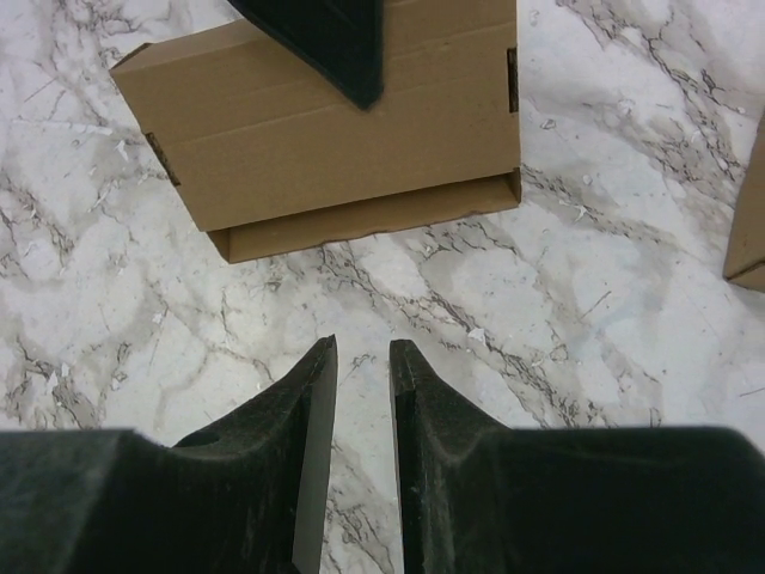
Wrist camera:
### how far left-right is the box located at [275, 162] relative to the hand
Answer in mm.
Left 46 mm

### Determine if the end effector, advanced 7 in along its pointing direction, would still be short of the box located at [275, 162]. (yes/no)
No

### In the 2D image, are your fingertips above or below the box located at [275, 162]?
Below

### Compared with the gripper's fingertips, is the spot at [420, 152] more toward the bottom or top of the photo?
Top

